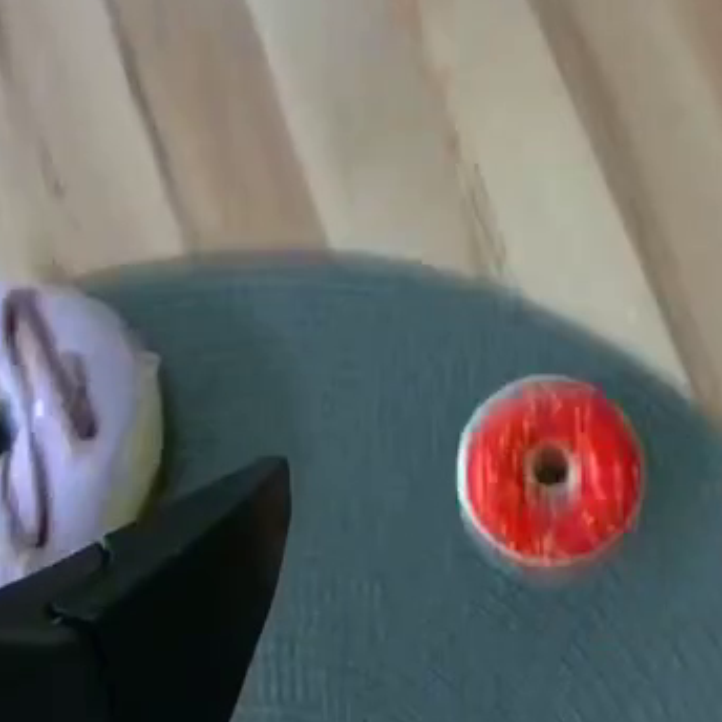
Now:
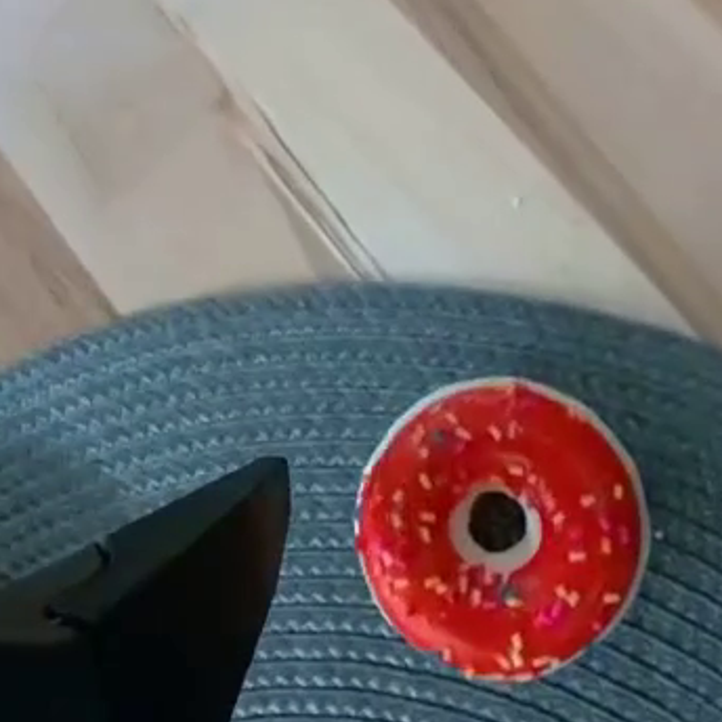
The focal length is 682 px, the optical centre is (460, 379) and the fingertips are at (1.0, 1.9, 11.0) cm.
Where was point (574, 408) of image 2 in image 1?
[618, 411]
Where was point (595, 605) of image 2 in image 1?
[602, 526]
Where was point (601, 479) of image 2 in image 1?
[624, 458]
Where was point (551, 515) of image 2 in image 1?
[589, 470]
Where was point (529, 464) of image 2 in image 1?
[581, 437]
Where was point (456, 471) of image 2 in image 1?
[535, 429]
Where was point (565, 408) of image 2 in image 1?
[613, 410]
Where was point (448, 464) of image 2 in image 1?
[531, 424]
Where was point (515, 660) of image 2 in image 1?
[545, 546]
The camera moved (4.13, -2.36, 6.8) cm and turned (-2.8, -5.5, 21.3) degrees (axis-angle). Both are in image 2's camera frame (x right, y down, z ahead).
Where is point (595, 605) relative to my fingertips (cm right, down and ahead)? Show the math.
In image 1: (602, 526)
Lens distortion: small
Without the rotation = (602, 526) rotated by (2.8, 5.5, -21.3) degrees = (708, 421)
Shift in y = 421 - 605 = -184 px
Pixels from centre = 421 - 379 = 42 px
Depth = (focal length × move down - pixels from centre × move ahead) / shift = (682 × (-2.36) - 42 × 6.8) / (-184) = (-1609.52 - 285.6) / (-184) = -1895.12 / (-184) = 10.3 cm
Right of the camera = (x - centre x) × depth / focal length = (595 - 460) × 10.3 / 682 = 2.0 cm
Down from the camera = (y - centre y) × depth / focal length = (605 - 379) × 10.3 / 682 = 3.4 cm
From the fingertips = (right, down, depth) - fingertips = (2.0, 3.4, 10.3) - (1.0, 1.9, 11.0) = (1.0, 1.5, -0.7) cm
Would closing now pinch that exact spot? maybe
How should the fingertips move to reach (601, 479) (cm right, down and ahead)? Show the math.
In image 1: (624, 458)
Lens distortion: small
Without the rotation = (624, 458) rotated by (2.8, 5.5, -21.3) degrees = (705, 348)
Shift in y = 348 - 479 = -131 px
Pixels from centre = 348 - 379 = -31 px
Depth = (focal length × move down - pixels from centre × move ahead) / shift = (682 × (-2.36) - (-31) × 6.8) / (-131) = (-1609.52 - (-210.8)) / (-131) = -1398.72 / (-131) = 10.7 cm
Right of the camera = (x - centre x) × depth / focal length = (601 - 460) × 10.7 / 682 = 2.2 cm
Down from the camera = (y - centre y) × depth / focal length = (479 - 379) × 10.7 / 682 = 1.6 cm
From the fingertips = (right, down, depth) - fingertips = (2.2, 1.6, 10.7) - (1.0, 1.9, 11.0) = (1.2, -0.3, -0.3) cm
Would closing now pinch that exact spot? yes
